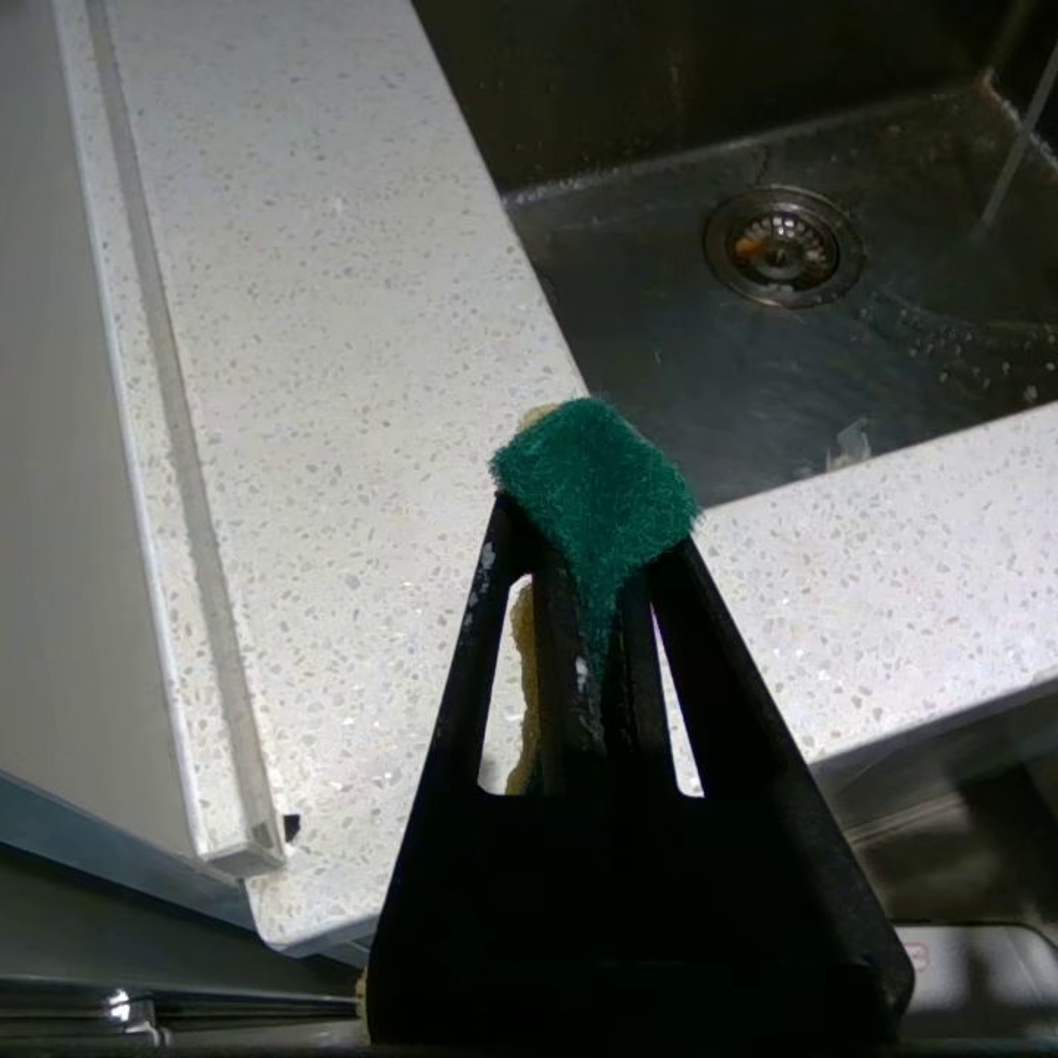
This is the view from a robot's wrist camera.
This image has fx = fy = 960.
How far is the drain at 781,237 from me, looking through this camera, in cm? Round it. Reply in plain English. Relative to the camera, the drain at 781,237 sits at a depth of 72 cm.
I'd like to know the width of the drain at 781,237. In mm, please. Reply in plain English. A gripper closing on the drain at 781,237 needs an opening of about 118 mm.
